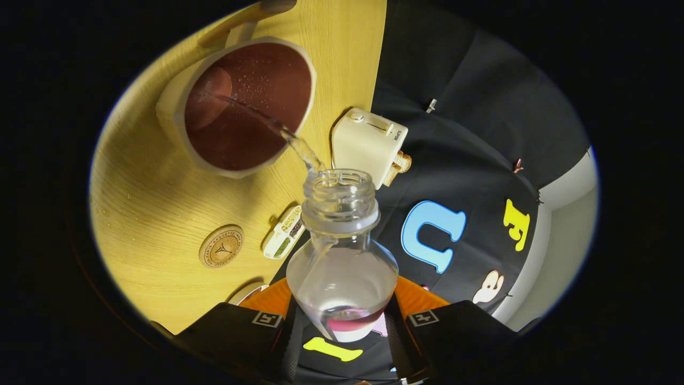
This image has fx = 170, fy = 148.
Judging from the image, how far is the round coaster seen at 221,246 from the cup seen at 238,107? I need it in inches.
Roughly 8.3 inches
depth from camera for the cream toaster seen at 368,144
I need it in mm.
Roughly 356 millimeters
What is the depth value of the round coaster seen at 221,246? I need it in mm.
Roughly 199 millimeters
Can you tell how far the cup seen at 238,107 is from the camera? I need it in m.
Roughly 0.109 meters
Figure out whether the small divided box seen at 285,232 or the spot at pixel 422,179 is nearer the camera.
The small divided box seen at 285,232
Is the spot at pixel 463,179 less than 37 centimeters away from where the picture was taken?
No
